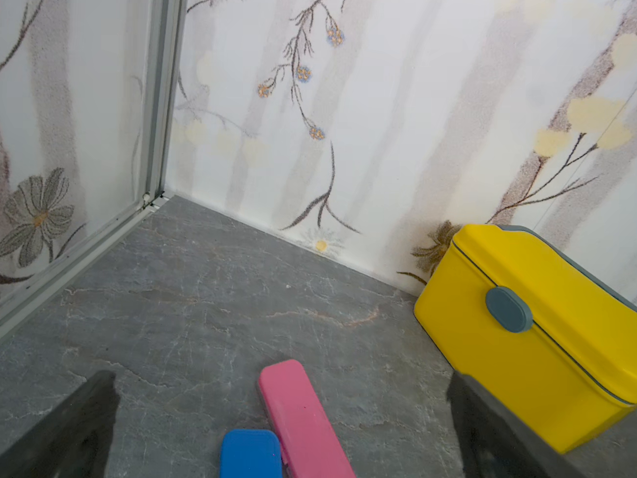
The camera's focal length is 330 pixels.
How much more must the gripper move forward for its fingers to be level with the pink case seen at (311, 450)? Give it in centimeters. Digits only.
10
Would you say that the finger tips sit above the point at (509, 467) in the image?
yes
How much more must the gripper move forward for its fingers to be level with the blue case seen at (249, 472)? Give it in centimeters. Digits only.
8
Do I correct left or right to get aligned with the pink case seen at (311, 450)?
right
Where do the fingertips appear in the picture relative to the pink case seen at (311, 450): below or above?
above
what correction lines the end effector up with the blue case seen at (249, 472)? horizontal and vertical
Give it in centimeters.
3 to the left and 20 down
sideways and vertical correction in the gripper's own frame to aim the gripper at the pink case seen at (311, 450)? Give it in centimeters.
2 to the right and 22 down
